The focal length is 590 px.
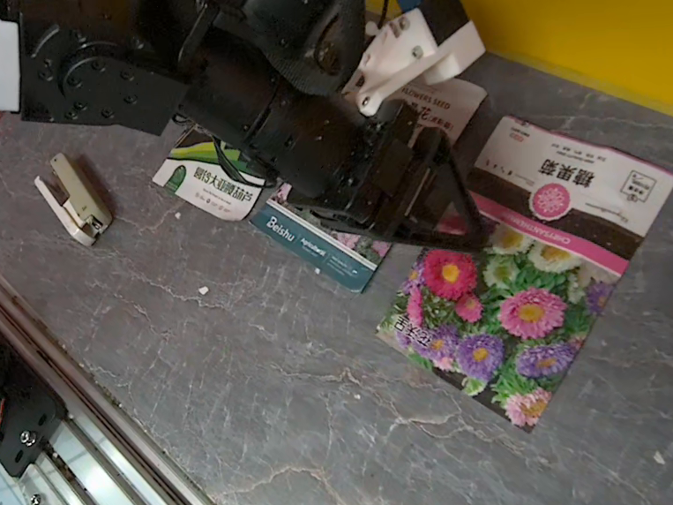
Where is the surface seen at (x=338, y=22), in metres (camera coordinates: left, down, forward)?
(0.001, -0.102, 0.289)

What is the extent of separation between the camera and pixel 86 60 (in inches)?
9.79

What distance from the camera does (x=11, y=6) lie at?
23.2 centimetres

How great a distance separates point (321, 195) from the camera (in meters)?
0.35

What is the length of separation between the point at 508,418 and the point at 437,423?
42 mm

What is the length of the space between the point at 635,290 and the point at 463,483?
0.15m

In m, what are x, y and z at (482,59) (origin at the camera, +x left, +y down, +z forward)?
(-0.107, -0.135, 0.474)

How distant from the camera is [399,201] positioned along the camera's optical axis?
0.34m

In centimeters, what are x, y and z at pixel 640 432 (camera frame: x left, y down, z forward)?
(-16.3, 9.3, 34.9)

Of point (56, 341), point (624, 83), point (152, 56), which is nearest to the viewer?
point (152, 56)

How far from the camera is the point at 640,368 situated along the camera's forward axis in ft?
1.18

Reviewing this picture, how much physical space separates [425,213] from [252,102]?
12.0 cm

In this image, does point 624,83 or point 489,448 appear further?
point 624,83

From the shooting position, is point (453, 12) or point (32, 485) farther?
point (32, 485)

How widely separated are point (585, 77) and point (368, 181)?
0.646 ft

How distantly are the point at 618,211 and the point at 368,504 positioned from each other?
0.23m

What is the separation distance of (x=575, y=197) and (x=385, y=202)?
0.14 meters

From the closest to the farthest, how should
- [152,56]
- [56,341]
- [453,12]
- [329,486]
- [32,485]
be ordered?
[152,56] < [453,12] < [329,486] < [32,485] < [56,341]

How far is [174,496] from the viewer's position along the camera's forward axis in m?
0.43

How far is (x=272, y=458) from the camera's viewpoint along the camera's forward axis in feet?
1.35

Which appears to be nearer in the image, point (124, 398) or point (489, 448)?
point (489, 448)

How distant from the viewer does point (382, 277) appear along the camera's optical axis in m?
0.43

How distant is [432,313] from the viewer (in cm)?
41.3
